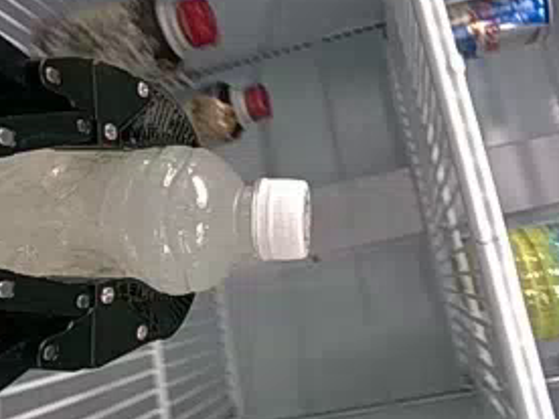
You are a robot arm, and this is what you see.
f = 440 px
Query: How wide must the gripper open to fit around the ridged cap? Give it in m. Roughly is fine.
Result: 0.02 m
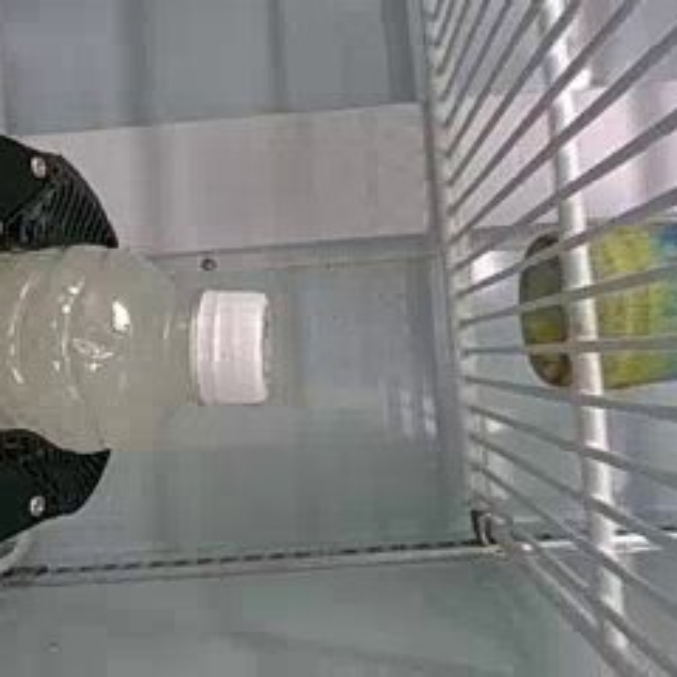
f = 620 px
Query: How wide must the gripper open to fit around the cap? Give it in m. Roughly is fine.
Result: 0.02 m
